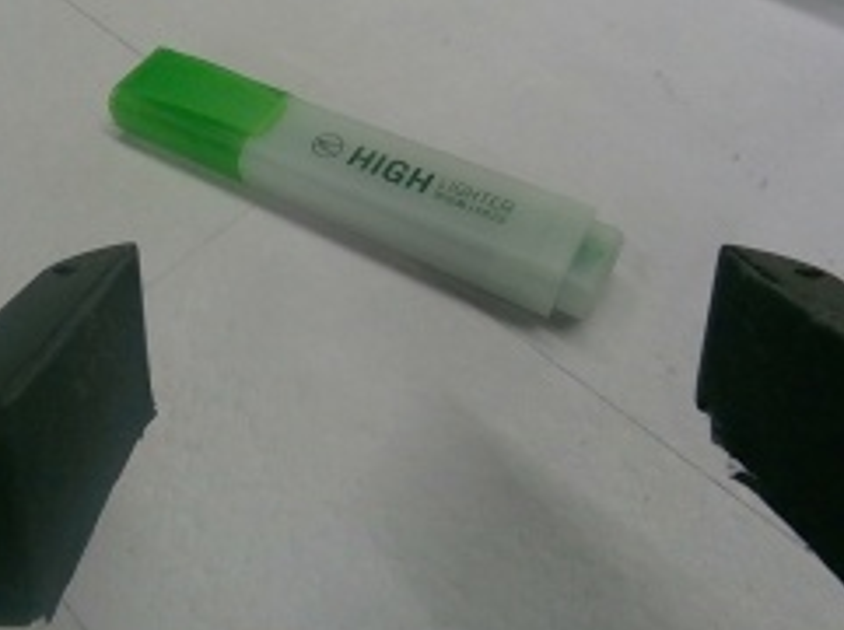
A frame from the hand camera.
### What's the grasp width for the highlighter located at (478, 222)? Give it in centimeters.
2.3 centimeters.

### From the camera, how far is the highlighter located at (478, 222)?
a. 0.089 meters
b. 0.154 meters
b

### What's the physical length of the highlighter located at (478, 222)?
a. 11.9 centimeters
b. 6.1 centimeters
a

